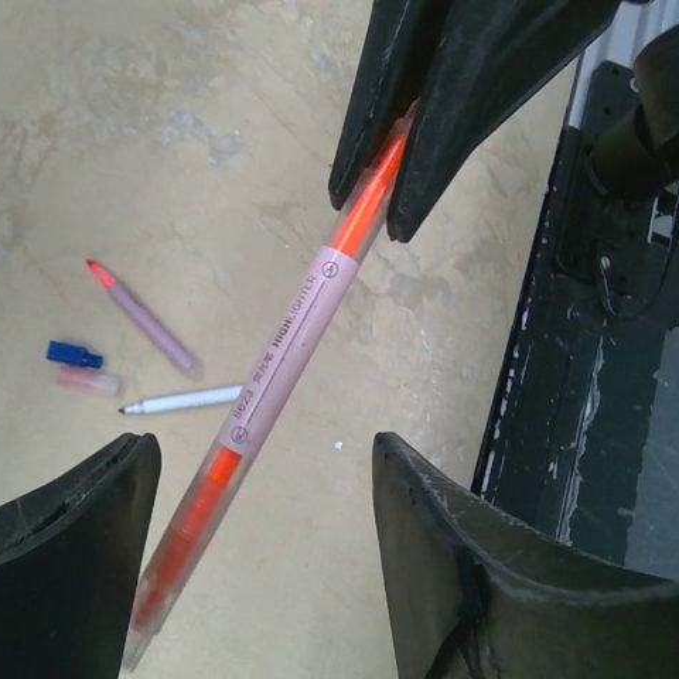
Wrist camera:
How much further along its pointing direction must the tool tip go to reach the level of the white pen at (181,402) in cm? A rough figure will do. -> 16 cm ahead.
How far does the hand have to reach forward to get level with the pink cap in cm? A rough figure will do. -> Approx. 16 cm.
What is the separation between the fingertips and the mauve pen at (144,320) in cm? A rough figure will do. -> Approximately 27 cm.
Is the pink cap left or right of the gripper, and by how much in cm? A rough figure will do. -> 12 cm left, more or less.
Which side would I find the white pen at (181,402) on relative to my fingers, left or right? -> Looks like left.
